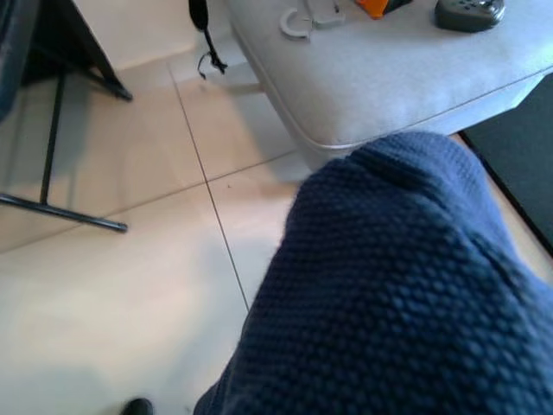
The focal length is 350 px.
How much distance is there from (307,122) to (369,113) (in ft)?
0.313

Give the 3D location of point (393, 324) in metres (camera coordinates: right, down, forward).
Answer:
(0.022, 0.023, 0.066)

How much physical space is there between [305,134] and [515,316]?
512 millimetres

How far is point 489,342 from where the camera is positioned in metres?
0.061

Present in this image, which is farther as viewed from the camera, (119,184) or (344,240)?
(119,184)

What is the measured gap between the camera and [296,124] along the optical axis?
22.32 inches

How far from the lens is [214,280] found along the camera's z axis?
2.715ft

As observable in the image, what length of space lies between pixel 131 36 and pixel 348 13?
621 mm

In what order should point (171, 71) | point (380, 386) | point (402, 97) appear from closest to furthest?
point (380, 386)
point (402, 97)
point (171, 71)

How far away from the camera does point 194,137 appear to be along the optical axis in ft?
3.266

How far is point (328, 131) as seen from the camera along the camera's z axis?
52.7 centimetres

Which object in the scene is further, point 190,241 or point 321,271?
point 190,241

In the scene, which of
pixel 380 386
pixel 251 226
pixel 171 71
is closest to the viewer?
pixel 380 386

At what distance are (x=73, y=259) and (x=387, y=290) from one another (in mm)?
978

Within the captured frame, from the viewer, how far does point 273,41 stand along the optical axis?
1.915ft

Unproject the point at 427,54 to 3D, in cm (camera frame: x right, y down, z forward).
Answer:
(22.6, -22.5, 52.4)

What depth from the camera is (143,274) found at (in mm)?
849

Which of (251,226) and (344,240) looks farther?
(251,226)

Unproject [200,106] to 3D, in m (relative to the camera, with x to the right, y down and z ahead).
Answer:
(-0.229, -0.287, 1.039)

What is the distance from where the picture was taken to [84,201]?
94.1 cm

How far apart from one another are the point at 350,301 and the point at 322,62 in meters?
0.520

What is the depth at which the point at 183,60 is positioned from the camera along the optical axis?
1034mm

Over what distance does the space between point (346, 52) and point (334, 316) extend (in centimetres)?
53.9
